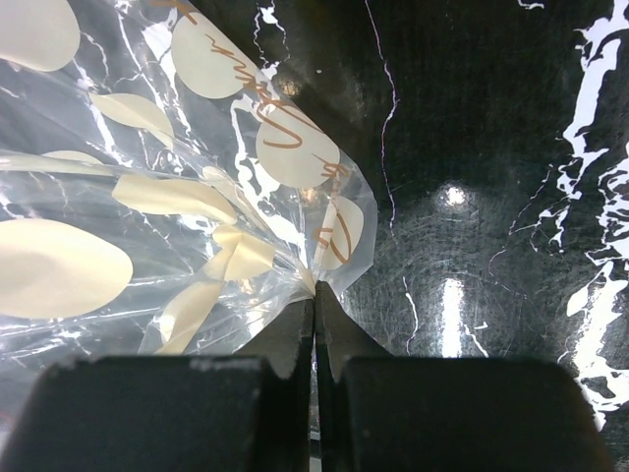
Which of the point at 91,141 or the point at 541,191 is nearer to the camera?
the point at 541,191

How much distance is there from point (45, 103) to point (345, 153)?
0.491 ft

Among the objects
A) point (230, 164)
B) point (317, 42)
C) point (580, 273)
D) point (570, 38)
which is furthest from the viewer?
point (230, 164)

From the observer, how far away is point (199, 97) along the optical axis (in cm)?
16.0

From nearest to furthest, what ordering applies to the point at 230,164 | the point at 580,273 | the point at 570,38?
the point at 570,38, the point at 580,273, the point at 230,164

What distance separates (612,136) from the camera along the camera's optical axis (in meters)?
0.119

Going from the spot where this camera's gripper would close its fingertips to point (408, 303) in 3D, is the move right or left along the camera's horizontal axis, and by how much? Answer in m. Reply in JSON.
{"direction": "right", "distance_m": 0.045}

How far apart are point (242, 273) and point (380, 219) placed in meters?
0.069

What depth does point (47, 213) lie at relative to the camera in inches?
7.63

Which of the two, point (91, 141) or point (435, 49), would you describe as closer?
point (435, 49)

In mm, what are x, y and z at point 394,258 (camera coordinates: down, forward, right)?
(8, 170, 34)

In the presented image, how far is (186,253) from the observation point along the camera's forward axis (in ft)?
0.631

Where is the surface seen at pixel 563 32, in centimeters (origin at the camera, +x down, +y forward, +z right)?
(-5.9, 10.8, 7.0)

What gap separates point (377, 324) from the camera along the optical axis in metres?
0.198

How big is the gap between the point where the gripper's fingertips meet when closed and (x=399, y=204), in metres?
0.048

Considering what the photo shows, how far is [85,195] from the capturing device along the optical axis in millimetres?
194

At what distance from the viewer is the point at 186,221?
189 millimetres

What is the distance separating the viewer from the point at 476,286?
0.167 metres

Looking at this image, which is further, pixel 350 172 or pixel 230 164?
pixel 230 164

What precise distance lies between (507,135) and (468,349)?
10.9 cm

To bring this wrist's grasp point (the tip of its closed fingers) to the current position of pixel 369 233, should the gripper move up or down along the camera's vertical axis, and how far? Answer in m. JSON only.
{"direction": "up", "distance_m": 0.022}

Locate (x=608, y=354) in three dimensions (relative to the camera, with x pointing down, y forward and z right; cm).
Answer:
(5.0, 16.7, 12.8)

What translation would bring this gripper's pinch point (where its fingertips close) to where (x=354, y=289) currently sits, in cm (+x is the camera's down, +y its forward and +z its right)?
(0.5, 3.9, 1.9)

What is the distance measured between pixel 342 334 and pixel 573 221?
10.2 centimetres

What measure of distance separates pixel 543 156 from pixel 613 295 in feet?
0.223

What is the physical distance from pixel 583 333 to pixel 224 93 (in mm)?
183

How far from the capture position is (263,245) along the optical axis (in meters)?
0.177
